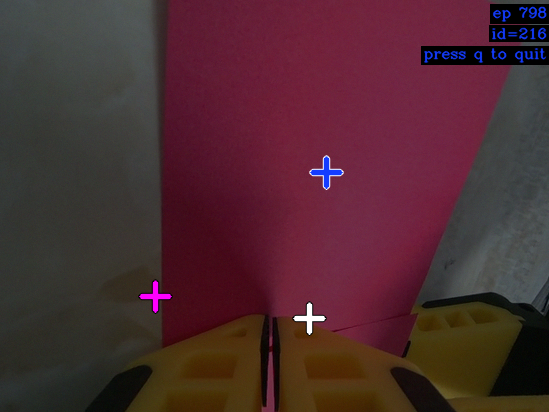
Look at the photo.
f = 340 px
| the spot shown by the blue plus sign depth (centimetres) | 9 |
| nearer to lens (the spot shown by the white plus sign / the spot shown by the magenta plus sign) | spot shown by the magenta plus sign |
